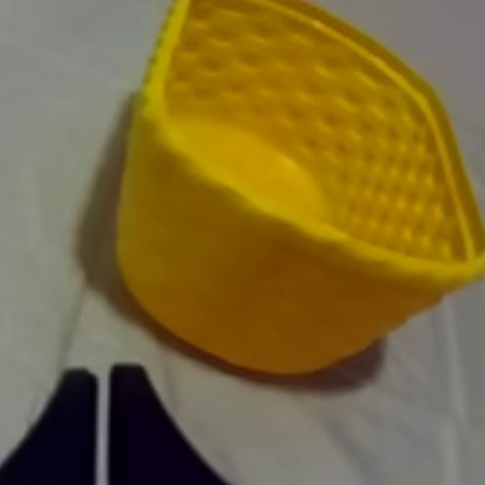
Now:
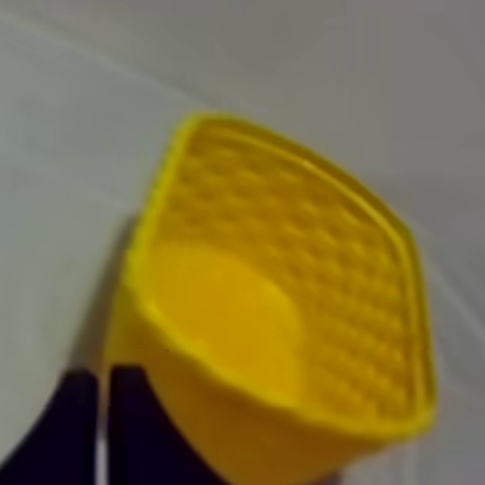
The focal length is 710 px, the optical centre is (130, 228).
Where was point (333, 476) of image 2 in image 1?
[375, 350]
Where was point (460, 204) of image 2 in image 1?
[469, 90]
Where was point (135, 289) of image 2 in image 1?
[154, 120]
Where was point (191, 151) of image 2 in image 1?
[195, 12]
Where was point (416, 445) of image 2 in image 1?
[457, 324]
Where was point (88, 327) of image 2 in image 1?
[95, 203]
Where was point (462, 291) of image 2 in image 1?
[480, 175]
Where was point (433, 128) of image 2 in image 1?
[436, 9]
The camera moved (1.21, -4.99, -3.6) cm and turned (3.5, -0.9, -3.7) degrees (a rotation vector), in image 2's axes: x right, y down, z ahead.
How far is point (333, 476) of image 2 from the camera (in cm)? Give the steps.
Match in image 1: (375, 350)
Lens distortion: too large to triangulate
Estimated depth ≈ 39.9 cm
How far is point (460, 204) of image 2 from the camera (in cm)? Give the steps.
Match in image 1: (469, 90)
Lens distortion: too large to triangulate
Estimated depth ≈ 65.3 cm
